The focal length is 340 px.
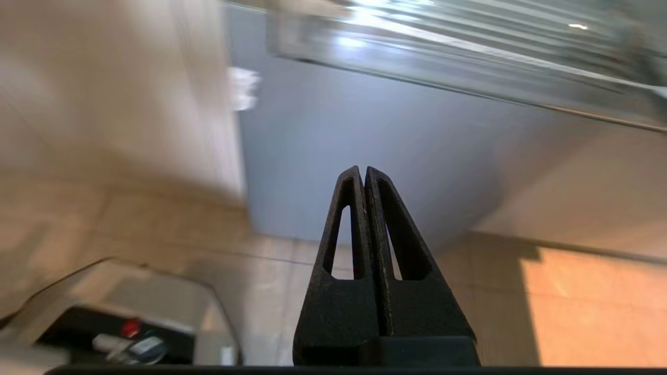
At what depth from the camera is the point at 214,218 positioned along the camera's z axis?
1.043 m

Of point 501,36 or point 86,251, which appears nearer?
point 501,36

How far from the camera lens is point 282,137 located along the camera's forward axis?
23.31 inches

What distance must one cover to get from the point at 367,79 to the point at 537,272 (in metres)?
0.966

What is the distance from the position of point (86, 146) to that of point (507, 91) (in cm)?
90.8

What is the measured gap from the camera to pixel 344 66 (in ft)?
1.489

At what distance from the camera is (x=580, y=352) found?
3.198ft

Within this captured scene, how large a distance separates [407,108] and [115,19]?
461mm

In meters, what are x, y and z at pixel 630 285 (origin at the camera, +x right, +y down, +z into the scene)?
(0.973, 0.319, 1.089)

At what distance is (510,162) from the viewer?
611mm

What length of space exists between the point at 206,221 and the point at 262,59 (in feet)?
2.334

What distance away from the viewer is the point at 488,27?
1.382ft

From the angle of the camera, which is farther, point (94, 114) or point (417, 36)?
point (94, 114)

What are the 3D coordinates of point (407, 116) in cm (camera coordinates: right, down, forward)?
(11.6, -11.2, 53.0)

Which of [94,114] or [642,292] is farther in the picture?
[642,292]

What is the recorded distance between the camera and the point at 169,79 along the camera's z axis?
603 mm

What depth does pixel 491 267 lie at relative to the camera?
1.070 meters
